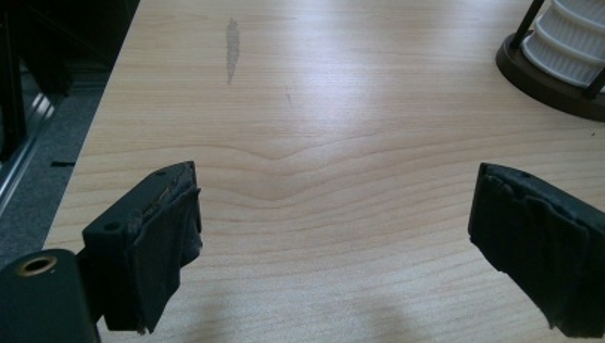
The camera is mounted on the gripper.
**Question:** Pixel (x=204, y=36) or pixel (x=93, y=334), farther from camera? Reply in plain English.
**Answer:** The more distant is pixel (x=204, y=36).

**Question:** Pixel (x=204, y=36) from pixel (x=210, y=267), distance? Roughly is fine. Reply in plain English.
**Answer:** Best guess: 181 mm.

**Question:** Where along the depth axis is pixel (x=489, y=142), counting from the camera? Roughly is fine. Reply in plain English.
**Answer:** Approximately 183 mm.

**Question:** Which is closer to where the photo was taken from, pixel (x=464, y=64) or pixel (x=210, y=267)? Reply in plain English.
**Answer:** Pixel (x=210, y=267) is nearer.

